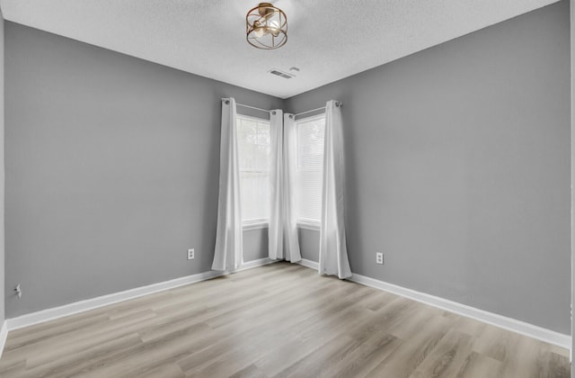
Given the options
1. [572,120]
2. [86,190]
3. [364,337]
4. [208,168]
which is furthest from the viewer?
[208,168]

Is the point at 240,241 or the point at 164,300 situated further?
the point at 240,241

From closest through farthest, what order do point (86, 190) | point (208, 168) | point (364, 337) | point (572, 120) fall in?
point (572, 120) → point (364, 337) → point (86, 190) → point (208, 168)

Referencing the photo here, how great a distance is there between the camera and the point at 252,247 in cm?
427

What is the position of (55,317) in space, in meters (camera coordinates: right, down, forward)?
(-2.17, 1.19, 2.63)

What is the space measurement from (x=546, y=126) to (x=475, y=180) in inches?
25.4

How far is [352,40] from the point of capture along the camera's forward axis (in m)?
2.80

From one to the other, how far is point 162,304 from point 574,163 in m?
3.51

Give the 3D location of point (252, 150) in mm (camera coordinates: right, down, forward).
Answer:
(-535, -576, 4250)

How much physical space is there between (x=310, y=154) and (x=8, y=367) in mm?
3715

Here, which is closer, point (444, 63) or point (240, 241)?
point (444, 63)

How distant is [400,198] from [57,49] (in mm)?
3787

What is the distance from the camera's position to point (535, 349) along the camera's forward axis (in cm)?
213

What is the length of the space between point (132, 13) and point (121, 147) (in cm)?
132

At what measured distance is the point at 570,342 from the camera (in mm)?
2131

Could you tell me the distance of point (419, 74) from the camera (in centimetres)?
303

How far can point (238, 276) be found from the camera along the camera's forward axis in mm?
3828

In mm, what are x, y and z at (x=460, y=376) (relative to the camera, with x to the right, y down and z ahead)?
(1131, 1225, 1843)

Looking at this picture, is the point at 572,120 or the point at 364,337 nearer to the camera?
the point at 572,120

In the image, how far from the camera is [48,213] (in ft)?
8.60

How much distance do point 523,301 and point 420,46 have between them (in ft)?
8.37

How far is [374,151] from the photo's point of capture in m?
3.46

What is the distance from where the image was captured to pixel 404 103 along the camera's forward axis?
10.4ft
